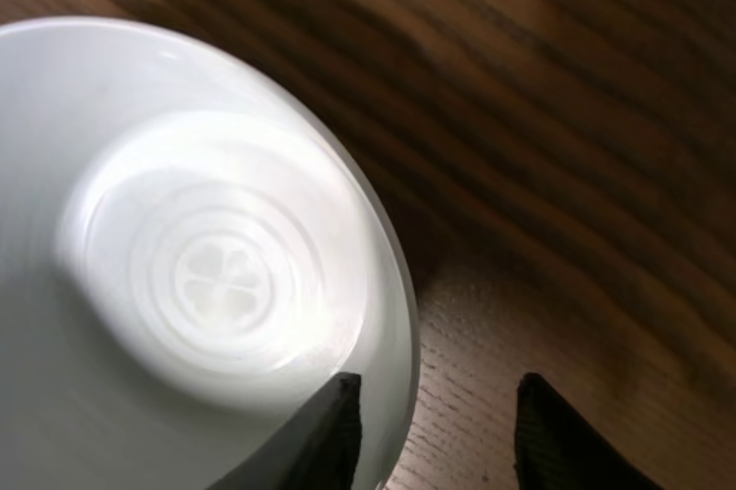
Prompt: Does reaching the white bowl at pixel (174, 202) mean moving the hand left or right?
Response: left

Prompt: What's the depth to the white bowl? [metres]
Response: 0.127 m

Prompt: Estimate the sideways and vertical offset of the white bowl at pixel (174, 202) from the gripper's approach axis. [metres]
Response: left 0.070 m / up 0.024 m

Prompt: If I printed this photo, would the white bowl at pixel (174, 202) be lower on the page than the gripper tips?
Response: no

